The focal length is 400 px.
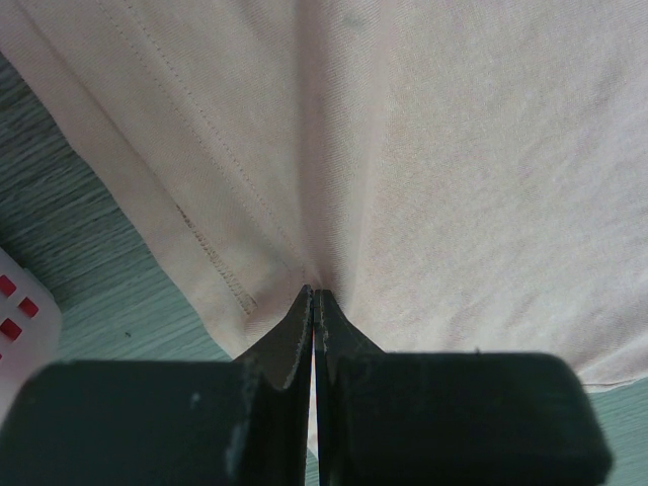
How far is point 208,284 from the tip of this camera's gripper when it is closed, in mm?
47

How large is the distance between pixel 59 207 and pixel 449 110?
14.5 centimetres

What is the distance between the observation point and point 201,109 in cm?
13.4

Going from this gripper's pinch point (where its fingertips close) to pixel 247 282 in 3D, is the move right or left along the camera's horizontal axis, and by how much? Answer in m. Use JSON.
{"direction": "left", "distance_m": 0.028}

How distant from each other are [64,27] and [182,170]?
5.3cm

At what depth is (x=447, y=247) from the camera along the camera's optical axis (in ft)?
0.533

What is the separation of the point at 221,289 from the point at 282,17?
0.335ft

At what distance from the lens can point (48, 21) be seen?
0.118 m

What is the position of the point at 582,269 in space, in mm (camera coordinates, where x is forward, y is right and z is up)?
(170, 111, -11)

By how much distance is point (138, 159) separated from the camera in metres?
0.140

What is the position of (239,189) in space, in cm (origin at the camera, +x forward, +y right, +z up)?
(14.6, -3.1, 2.0)

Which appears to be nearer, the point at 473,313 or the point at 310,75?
the point at 310,75

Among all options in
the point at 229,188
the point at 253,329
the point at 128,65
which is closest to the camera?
the point at 128,65

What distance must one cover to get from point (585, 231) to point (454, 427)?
164 millimetres

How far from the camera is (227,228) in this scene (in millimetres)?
152

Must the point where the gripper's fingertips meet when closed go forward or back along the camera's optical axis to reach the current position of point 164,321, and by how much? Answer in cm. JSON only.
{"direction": "forward", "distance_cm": 2.1}

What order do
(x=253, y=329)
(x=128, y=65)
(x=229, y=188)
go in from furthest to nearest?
(x=253, y=329) > (x=229, y=188) > (x=128, y=65)

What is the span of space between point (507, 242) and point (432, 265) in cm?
3.2

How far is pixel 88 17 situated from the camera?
118mm

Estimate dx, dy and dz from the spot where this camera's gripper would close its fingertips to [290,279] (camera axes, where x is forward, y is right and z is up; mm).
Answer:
(12, -11, 4)

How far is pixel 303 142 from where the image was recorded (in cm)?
13.9

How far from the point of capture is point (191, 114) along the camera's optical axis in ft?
0.440

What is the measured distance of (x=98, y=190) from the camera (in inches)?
5.62

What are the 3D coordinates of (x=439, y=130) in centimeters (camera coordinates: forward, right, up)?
(14.1, 4.1, 4.1)

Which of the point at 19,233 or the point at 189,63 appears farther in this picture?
the point at 19,233

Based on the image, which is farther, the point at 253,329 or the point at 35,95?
the point at 253,329

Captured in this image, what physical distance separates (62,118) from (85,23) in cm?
3.2
